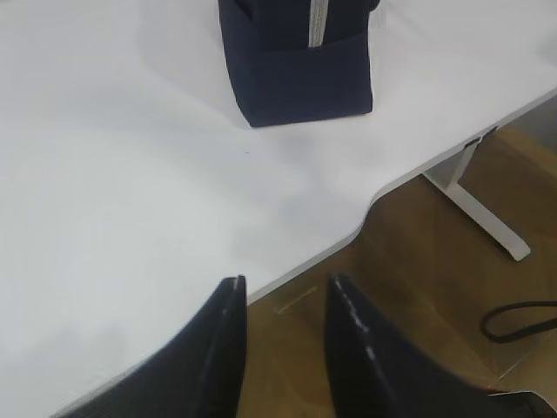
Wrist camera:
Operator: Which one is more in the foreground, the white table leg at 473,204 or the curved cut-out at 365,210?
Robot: the curved cut-out
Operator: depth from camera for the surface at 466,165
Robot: 1.284 m
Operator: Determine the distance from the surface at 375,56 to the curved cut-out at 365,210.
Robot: 0.236 m
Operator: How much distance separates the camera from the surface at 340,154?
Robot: 0.439 m
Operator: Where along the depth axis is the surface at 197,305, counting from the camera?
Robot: 0.344 m
